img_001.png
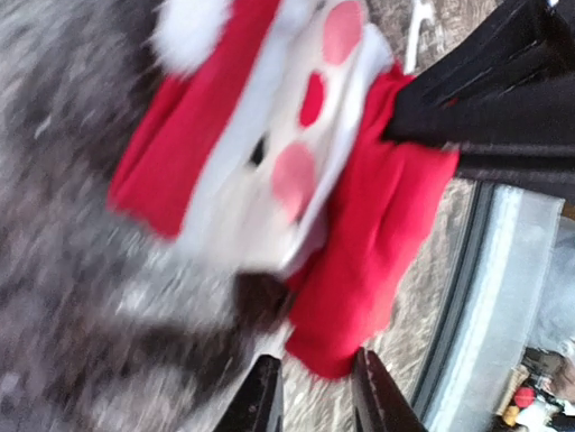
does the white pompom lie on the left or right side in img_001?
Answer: Left
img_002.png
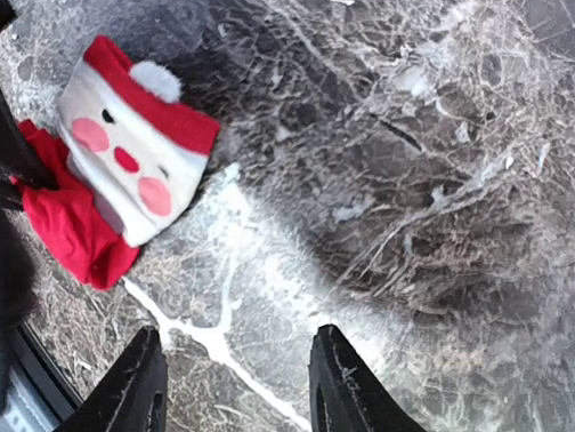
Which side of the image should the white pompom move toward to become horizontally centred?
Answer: Right
